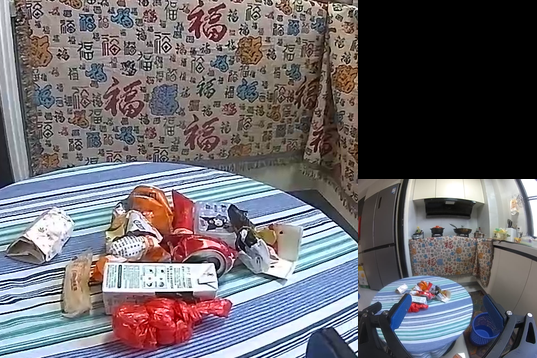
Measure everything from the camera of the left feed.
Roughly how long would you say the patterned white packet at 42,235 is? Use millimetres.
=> about 86 mm
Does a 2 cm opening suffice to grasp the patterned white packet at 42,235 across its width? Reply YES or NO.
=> NO
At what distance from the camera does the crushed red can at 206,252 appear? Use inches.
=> about 16.6 in
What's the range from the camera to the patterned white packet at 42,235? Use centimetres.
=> about 46.5 cm
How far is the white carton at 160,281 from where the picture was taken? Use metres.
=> about 0.378 m
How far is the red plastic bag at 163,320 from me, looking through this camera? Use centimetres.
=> about 35.3 cm
